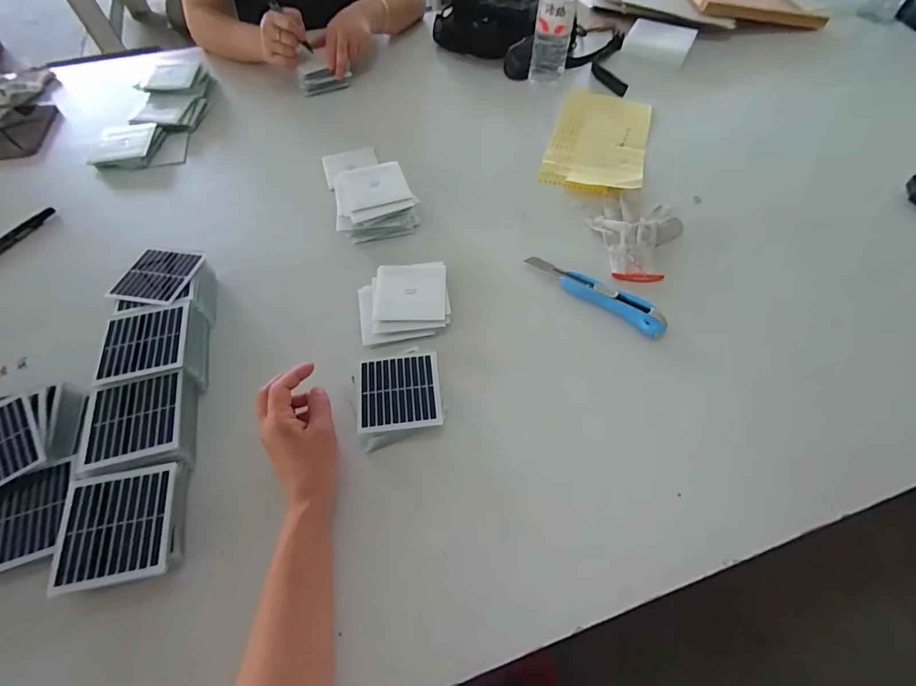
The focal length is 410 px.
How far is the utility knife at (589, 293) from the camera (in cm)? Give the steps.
Opposite edges: (527, 258), (665, 332)
True size across the line of sight ≈ 20.5 cm
Apparent size = sqrt((665 - 527)^2 + (332 - 258)^2) = 157 px
Distance = focal length * true size / apparent size = 410 * 20.5 / 157 = 53.5 cm
